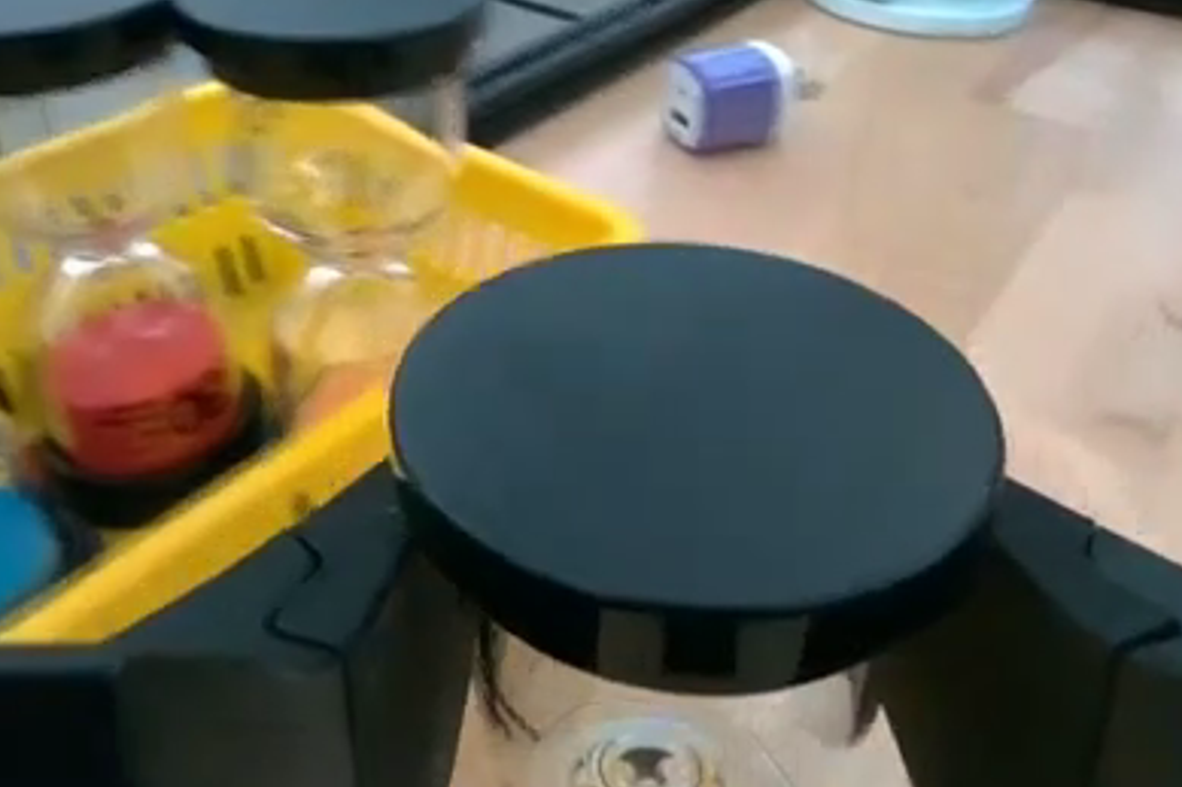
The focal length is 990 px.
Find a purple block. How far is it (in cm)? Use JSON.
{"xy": [730, 95], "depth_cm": 31.4}
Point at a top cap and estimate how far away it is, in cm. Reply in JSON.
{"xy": [703, 530], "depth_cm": 6.8}
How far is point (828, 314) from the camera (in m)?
0.089
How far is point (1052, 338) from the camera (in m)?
0.246
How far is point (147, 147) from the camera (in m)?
0.158
